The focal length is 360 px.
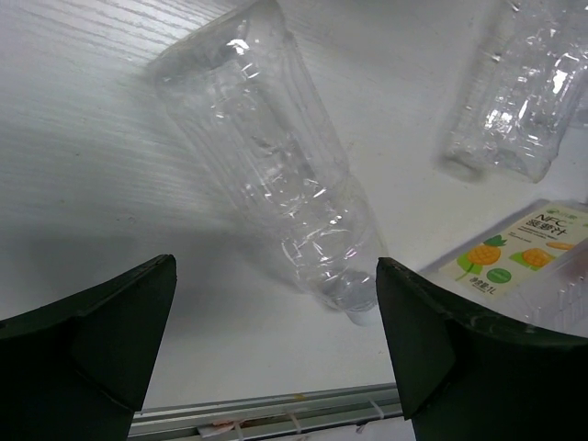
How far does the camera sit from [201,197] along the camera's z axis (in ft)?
0.688

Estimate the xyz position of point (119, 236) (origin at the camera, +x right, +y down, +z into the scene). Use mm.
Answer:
(-92, 7, 197)

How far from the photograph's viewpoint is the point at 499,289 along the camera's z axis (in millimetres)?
264

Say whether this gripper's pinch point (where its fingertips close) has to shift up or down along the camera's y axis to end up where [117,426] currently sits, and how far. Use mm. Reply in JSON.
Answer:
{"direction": "down", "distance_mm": 41}

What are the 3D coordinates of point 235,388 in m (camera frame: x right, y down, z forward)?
(-0.038, 0.123, 0.268)

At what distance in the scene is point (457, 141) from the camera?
279 mm

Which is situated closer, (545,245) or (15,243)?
(15,243)

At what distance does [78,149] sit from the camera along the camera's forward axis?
0.175 meters

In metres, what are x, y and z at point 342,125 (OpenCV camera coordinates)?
(0.035, -0.063, 0.232)

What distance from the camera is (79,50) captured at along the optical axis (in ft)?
0.532

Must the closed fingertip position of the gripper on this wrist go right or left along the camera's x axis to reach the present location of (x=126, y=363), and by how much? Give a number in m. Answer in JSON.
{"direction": "left", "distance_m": 0.043}

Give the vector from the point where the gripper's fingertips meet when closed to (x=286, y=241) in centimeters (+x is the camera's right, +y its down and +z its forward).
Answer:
(0.5, -0.5, 9.4)

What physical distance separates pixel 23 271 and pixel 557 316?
356 millimetres

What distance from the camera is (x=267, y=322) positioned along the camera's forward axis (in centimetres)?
26.0

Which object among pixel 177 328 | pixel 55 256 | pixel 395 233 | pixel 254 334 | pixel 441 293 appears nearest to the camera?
pixel 441 293

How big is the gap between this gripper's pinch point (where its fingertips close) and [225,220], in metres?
0.080

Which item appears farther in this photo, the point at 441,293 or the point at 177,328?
the point at 177,328

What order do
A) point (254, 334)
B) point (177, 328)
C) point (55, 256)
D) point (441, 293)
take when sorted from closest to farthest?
1. point (441, 293)
2. point (55, 256)
3. point (177, 328)
4. point (254, 334)

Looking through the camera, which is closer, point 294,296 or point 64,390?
point 64,390

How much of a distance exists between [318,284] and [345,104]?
0.127 m

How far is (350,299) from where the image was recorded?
11.28 inches

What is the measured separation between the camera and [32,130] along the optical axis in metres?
0.165

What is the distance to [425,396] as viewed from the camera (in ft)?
0.307

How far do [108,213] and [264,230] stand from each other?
91 mm

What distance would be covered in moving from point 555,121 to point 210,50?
1.007 ft

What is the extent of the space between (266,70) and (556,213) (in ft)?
0.938

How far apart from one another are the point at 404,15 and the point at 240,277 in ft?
0.646
